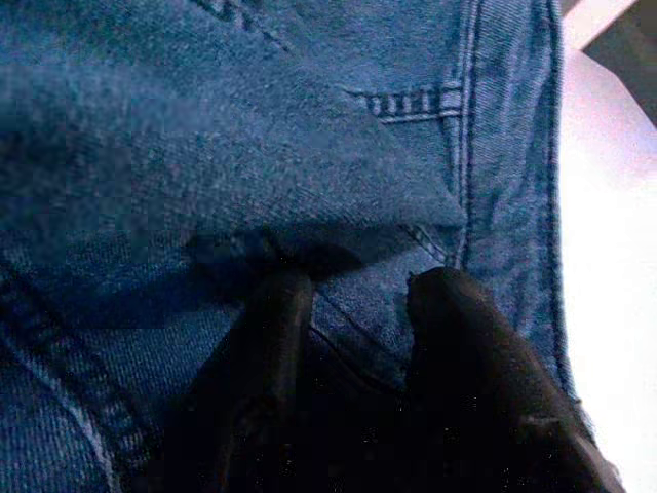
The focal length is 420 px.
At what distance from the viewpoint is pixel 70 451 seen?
7.1cm

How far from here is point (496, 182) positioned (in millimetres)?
137

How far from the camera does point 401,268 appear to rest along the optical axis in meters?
0.12

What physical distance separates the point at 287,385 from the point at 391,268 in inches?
2.42

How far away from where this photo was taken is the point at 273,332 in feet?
0.23

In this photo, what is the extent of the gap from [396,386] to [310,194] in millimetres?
54

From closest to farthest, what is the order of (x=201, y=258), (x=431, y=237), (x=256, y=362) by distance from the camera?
(x=256, y=362) → (x=201, y=258) → (x=431, y=237)

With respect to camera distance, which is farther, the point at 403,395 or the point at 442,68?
the point at 442,68

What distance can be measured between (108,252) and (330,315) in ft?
0.18

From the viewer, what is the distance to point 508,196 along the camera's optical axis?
13.7cm

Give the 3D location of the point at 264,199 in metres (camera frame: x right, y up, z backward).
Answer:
(-0.013, 0.009, -0.082)

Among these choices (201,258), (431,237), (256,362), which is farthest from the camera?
(431,237)

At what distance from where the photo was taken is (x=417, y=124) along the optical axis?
0.437ft

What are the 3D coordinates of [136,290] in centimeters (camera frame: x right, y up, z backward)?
(-4.1, -1.0, -8.7)

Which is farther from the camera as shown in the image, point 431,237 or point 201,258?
point 431,237

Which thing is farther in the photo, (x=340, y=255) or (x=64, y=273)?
(x=340, y=255)

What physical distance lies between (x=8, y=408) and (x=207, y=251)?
0.146 feet

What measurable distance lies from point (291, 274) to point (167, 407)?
0.119ft

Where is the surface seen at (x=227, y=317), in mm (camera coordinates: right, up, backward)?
(-24, -17, -96)

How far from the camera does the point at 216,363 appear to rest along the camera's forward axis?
68mm

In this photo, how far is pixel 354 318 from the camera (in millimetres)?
109

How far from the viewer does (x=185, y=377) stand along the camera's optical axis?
3.39 inches

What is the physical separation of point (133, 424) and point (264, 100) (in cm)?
7.0
